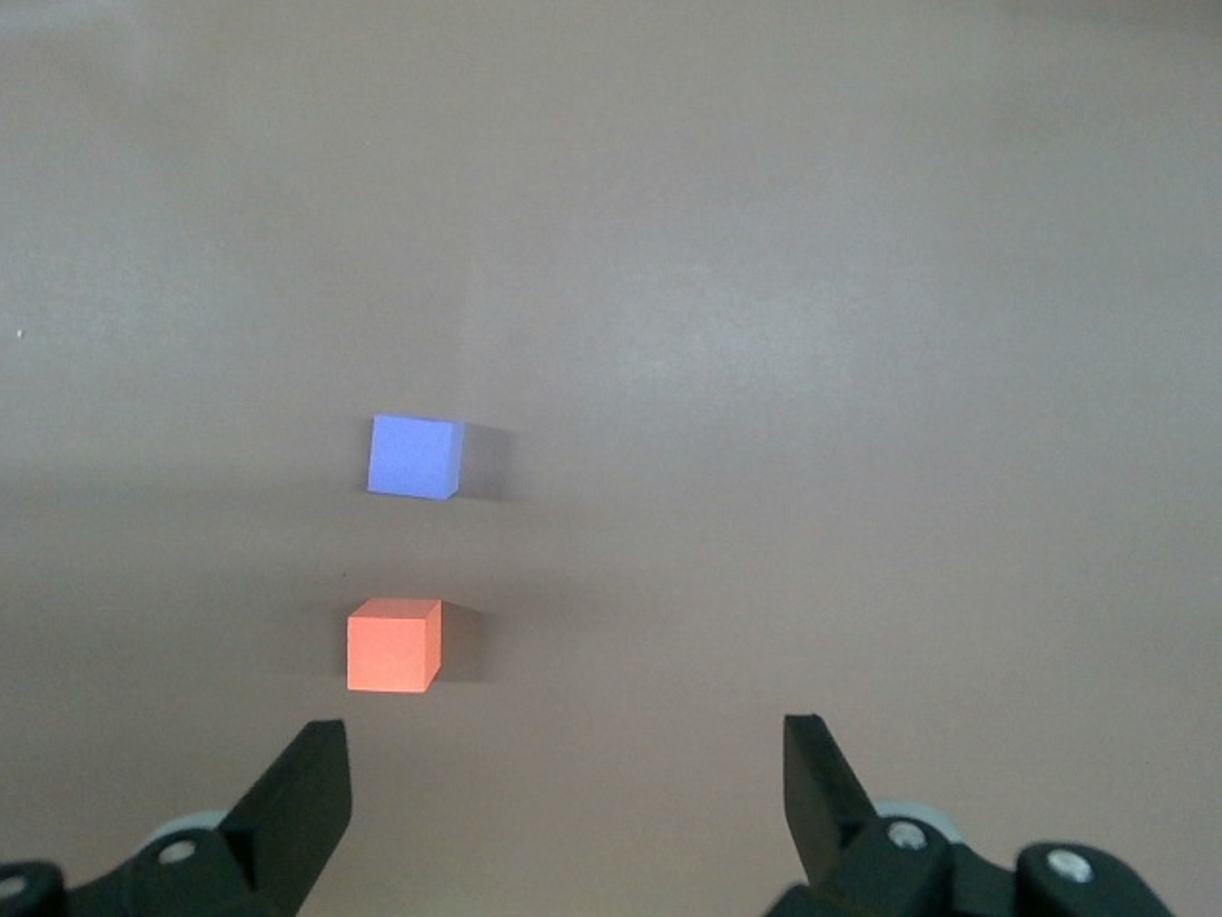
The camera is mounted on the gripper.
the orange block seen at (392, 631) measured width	7.2 cm
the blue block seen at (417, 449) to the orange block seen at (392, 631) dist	14.8 cm
